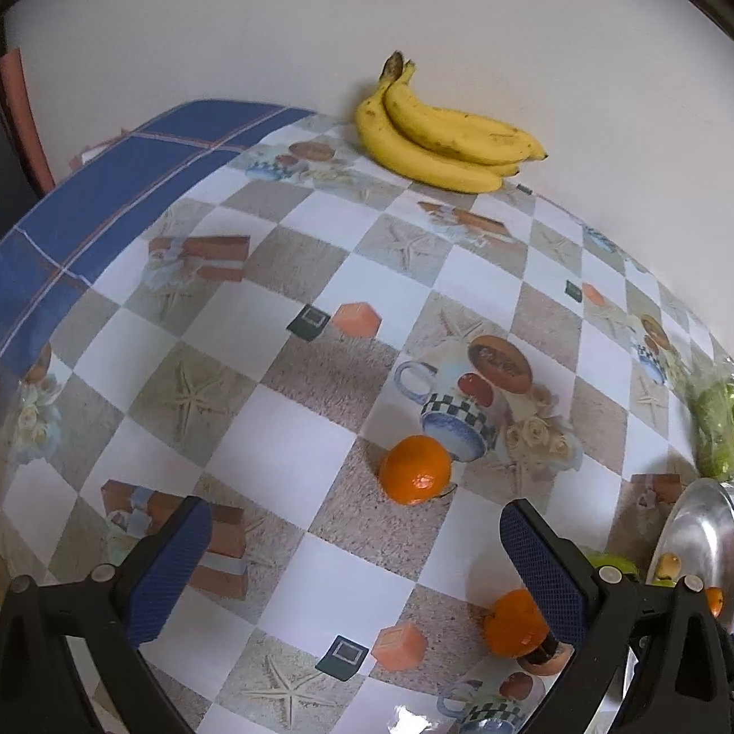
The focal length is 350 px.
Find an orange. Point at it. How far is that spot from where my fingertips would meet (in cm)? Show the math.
Where the fingertips would meet: at (352, 487), depth ≈ 13.1 cm
Orange: at (414, 472), depth ≈ 16.1 cm
Ahead = object depth - fingertip depth = 16.1 - 13.1 = 3.0 cm
Right of the fingertips ≈ 2.9 cm
Down from the fingertips ≈ 0.1 cm
Distance = √(ahead² + right² + down²) = √(3.0² + 2.9² + 0.1²) = 4.2 cm
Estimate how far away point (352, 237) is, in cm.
25.7
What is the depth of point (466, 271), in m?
0.258
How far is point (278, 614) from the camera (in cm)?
15.5
